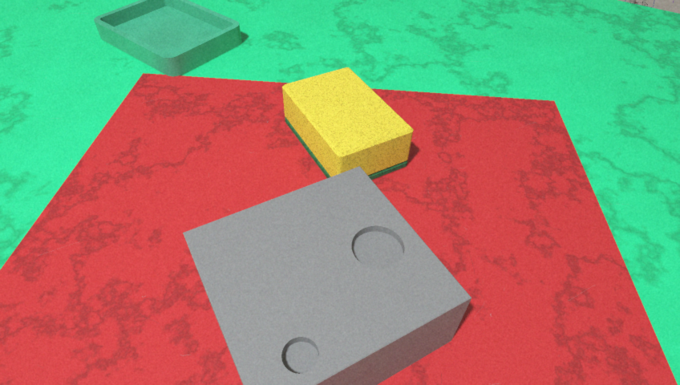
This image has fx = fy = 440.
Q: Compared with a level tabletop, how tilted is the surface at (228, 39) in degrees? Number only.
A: 90
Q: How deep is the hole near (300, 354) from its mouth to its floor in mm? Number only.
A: 5
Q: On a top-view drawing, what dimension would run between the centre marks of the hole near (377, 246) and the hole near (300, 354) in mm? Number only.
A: 72
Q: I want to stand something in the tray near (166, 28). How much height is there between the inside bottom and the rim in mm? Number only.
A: 14
